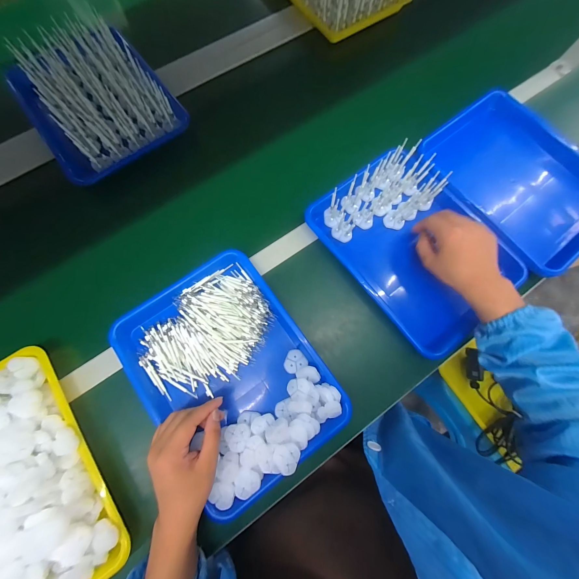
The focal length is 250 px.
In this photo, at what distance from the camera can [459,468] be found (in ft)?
1.00

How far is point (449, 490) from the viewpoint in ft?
0.80

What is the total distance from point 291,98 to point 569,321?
57.52 inches

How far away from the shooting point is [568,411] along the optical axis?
0.29 meters

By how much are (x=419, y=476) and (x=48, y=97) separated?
820 millimetres

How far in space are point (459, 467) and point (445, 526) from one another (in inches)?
4.26

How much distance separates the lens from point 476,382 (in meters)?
0.59

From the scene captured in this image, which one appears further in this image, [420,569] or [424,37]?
[424,37]

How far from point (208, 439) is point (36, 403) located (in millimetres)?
257

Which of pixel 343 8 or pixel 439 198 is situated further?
pixel 343 8

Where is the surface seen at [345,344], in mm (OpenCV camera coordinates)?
(96, 95, 428)

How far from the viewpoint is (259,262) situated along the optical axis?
44.4cm

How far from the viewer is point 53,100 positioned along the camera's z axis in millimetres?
455

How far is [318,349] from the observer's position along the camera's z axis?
417 millimetres

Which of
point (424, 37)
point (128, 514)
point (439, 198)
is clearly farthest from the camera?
point (424, 37)

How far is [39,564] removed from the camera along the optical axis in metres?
0.30

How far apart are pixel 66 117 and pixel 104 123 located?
0.06 metres

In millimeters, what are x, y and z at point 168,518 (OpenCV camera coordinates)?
(-139, 264, 289)

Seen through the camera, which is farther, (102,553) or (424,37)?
(424,37)

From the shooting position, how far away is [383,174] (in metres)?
0.47

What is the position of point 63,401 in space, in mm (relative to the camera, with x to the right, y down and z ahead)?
(-336, 167, 374)

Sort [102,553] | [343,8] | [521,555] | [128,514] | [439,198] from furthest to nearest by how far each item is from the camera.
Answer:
[343,8]
[439,198]
[128,514]
[102,553]
[521,555]

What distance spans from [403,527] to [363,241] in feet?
1.25
